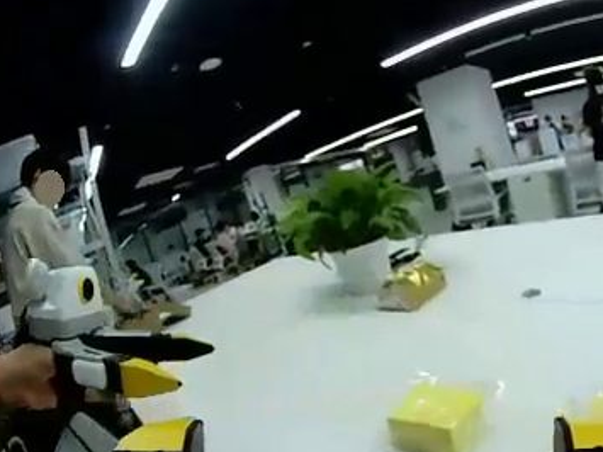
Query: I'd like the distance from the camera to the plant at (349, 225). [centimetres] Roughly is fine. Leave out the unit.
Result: 80
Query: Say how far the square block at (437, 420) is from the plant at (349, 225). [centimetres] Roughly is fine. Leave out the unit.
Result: 55
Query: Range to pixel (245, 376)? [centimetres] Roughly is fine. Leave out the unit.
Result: 67
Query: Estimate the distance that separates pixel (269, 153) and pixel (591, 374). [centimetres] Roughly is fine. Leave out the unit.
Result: 575
